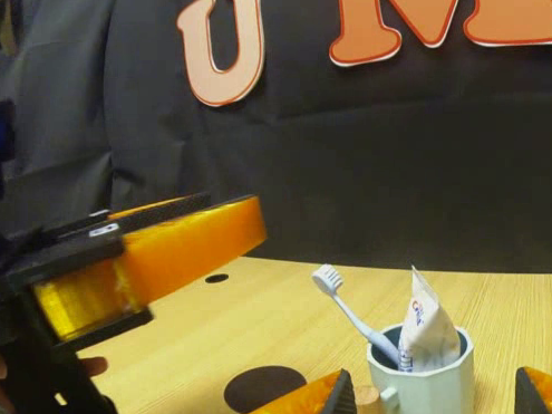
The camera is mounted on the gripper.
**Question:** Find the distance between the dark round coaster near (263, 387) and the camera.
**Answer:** Roughly 12.0 inches

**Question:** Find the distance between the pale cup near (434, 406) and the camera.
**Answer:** Roughly 6.4 inches

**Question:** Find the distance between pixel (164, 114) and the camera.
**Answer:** Roughly 27.8 inches

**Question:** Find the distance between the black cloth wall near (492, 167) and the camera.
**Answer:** Roughly 14.6 inches

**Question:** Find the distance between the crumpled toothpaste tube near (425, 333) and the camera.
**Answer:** Roughly 6.2 inches

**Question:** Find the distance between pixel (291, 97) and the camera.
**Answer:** Roughly 20.3 inches

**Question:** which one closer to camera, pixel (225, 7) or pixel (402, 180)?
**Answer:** Pixel (402, 180)

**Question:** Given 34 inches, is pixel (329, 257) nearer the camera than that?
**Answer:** Yes

